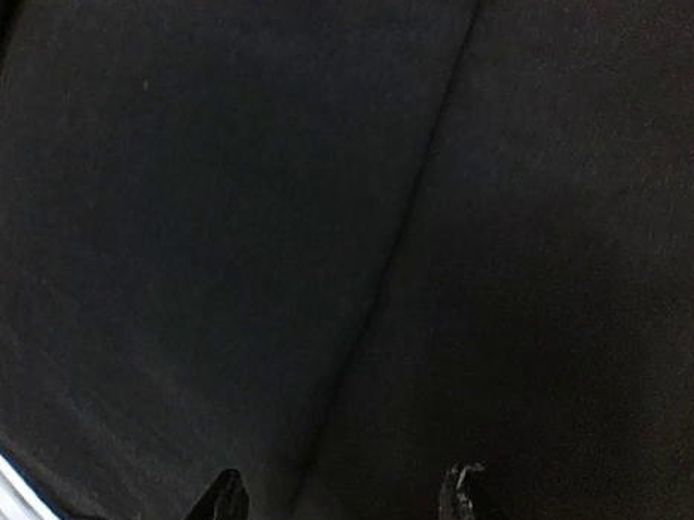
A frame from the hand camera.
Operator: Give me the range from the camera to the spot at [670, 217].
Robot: 81 mm
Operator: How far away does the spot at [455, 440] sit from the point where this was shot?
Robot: 100 mm
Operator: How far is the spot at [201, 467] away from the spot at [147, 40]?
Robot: 115 mm
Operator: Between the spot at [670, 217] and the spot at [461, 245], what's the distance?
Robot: 41 mm
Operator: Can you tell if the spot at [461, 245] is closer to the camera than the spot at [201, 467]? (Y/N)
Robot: Y
